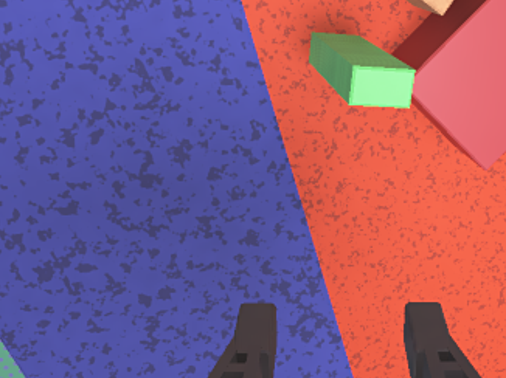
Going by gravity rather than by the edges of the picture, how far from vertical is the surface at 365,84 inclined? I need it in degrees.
90
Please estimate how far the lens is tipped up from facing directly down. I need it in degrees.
23
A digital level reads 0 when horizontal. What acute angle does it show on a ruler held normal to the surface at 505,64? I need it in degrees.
90
